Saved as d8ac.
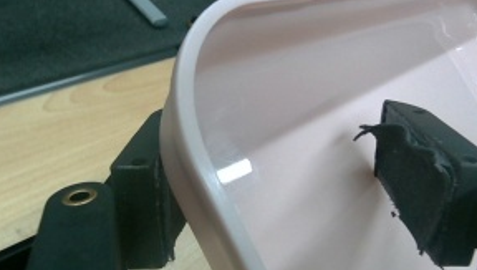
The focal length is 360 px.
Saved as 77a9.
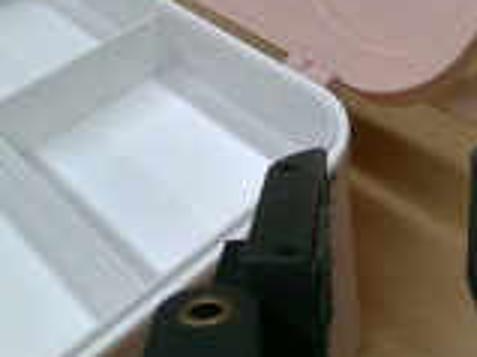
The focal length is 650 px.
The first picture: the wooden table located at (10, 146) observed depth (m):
0.25
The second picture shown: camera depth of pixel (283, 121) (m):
0.22
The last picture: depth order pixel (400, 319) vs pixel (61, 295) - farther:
pixel (400, 319)
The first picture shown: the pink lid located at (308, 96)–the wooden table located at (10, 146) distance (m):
0.22
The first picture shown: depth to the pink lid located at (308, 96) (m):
0.13
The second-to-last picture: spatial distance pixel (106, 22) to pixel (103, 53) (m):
0.19
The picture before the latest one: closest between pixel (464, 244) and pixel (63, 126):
pixel (464, 244)
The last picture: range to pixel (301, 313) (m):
0.07
